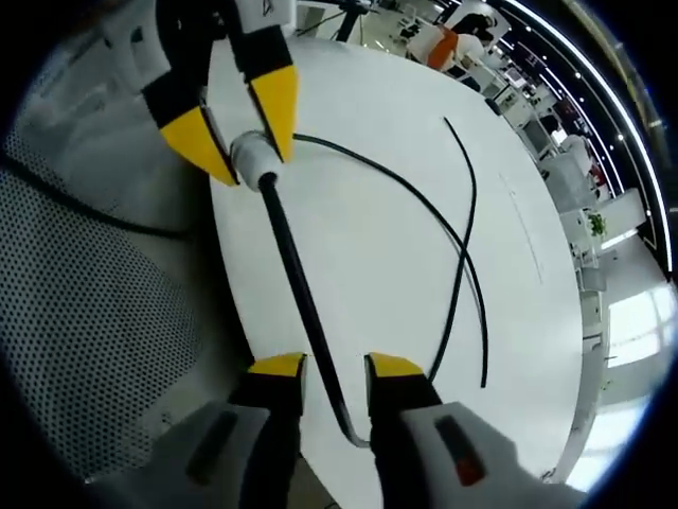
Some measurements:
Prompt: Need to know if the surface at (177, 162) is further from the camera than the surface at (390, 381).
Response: yes

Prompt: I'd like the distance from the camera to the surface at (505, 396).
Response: About 23.4 centimetres.

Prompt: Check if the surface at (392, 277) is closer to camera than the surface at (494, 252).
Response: yes

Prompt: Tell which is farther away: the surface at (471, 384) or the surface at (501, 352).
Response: The surface at (501, 352) is further away.

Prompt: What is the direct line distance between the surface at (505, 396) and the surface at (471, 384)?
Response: It comes to 11.8 centimetres.

